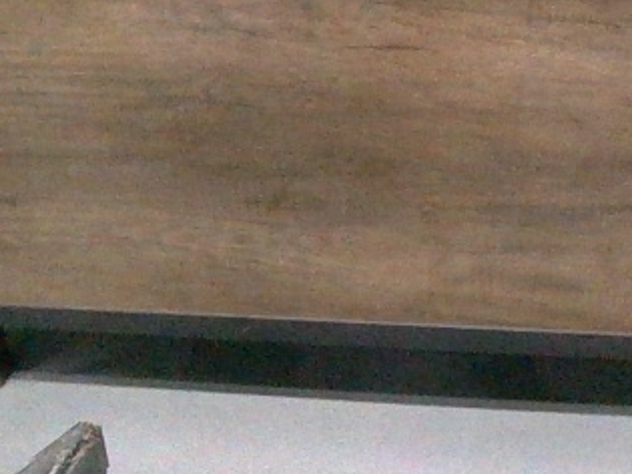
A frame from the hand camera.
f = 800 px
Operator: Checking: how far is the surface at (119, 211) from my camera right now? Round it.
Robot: 76cm, roughly.
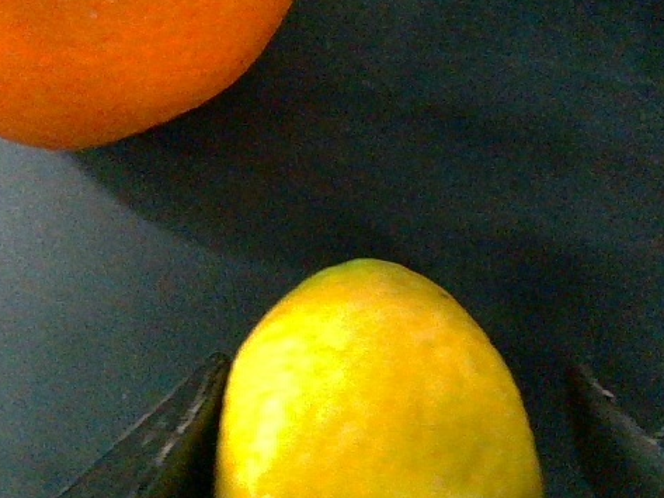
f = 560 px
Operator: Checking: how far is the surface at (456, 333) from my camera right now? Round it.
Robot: 8cm, roughly.
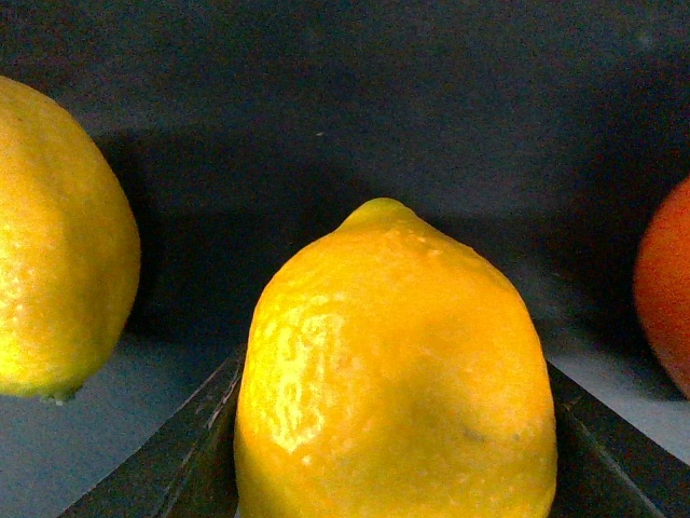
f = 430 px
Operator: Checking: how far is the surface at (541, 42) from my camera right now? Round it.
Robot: 15cm, roughly.
